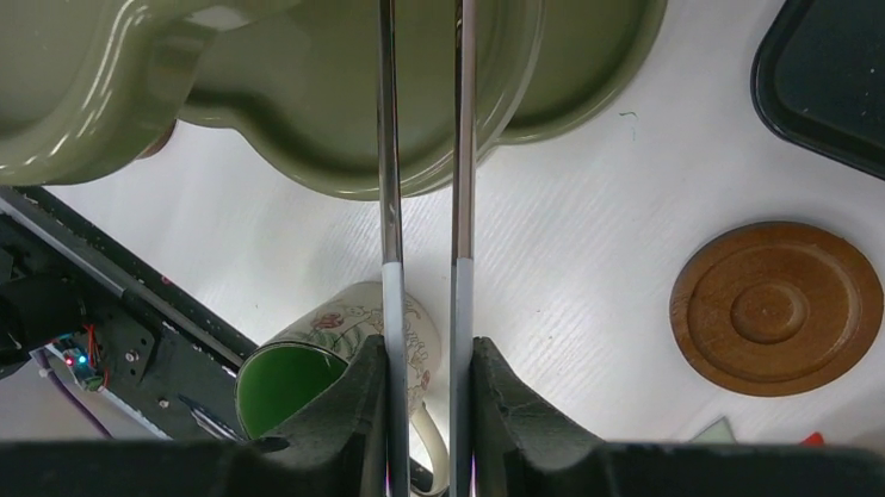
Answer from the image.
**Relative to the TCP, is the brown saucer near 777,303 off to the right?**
Yes.

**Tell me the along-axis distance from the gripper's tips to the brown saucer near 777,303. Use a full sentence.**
Ignoring sideways offset, the brown saucer near 777,303 is ahead of the fingertips along the gripper's axis by 0.104m.

